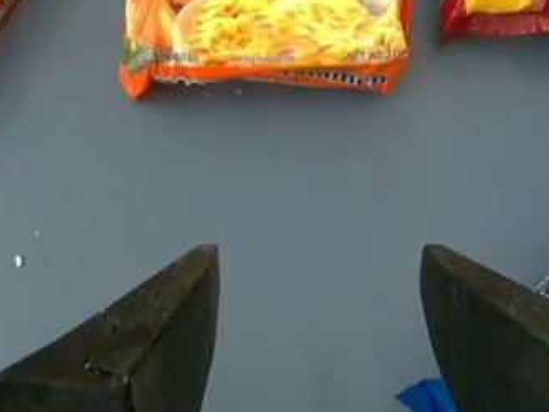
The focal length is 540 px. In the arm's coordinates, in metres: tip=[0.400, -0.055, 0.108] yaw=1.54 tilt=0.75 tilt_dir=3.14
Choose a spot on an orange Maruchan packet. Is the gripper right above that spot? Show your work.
Orange Maruchan packet: pixel (270, 2)
Where the gripper would land: (306, 331)
Offset right in the picture: about -0.013 m
Offset up in the picture: about 0.129 m
Picture right, in the arm's axes = (cos(yaw), sin(yaw)) = (cos(1.54), sin(1.54)) = (0.031, 1.000)
Picture up, in the arm's axes = (-sin(yaw), cos(yaw)) = (-1.000, 0.031)
Move = offset right * picture right + offset up * picture up = -0.013 * (0.031, 1.000) + 0.129 * (-1.000, 0.031) = (-0.129, -0.009) m
Target = tip + move = (0.400, -0.055) + (-0.129, -0.009) = (0.271, -0.064) m
Length of the move = sqrt((-0.129)^2 + (-0.009)^2) = 0.129 m
Lined up (within 0.02 m)? 0.129 >= 0.02, so no
